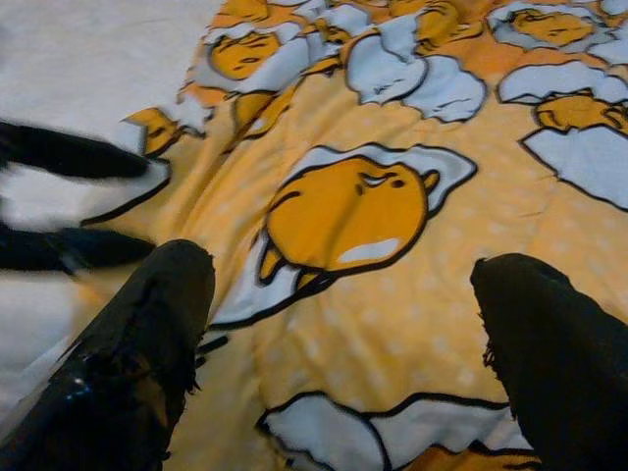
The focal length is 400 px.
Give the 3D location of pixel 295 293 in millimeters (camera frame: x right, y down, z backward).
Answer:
(-13, 43, -275)

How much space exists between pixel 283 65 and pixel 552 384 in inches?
17.89

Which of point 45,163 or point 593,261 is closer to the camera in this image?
point 45,163

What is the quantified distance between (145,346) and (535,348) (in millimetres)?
71

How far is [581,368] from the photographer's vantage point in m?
0.064

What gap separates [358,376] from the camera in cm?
26.0

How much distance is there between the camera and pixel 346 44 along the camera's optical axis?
1.584 ft

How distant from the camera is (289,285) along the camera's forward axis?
10.97 inches

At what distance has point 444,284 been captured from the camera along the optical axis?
27.7 cm

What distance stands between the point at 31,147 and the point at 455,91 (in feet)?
1.332

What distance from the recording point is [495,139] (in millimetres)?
379

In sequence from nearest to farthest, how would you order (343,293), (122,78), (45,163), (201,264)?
(201,264) → (45,163) → (343,293) → (122,78)

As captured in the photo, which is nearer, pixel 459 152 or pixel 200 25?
pixel 459 152

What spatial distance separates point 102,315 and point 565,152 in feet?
1.341

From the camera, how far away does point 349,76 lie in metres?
0.460

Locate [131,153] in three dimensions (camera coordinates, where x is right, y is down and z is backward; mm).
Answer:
(-119, -51, -257)

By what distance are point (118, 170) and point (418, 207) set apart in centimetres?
22.2

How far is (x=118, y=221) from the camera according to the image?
0.311 m

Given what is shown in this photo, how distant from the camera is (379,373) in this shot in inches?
10.23

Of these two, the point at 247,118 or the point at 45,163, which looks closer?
the point at 45,163

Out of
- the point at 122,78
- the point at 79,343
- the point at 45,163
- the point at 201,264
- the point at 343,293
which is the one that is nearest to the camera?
the point at 79,343

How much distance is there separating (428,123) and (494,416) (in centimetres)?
27.2

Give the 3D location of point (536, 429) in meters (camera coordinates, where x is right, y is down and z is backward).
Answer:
(0.042, 0.037, -0.075)
